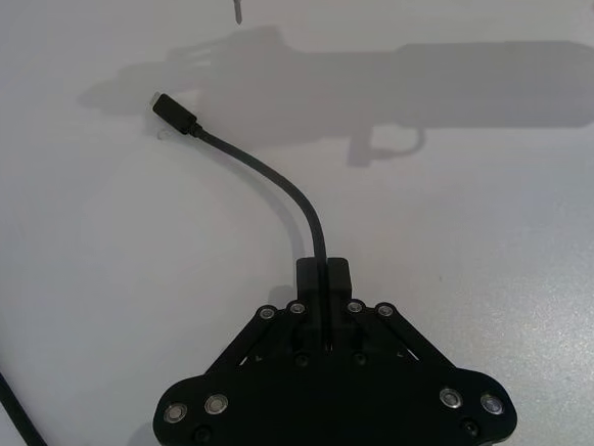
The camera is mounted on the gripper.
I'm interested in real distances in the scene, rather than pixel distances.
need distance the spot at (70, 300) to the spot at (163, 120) 0.117 m
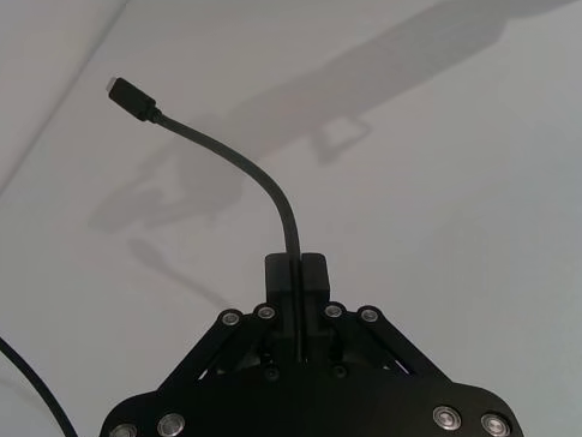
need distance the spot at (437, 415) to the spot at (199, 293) 0.216 m
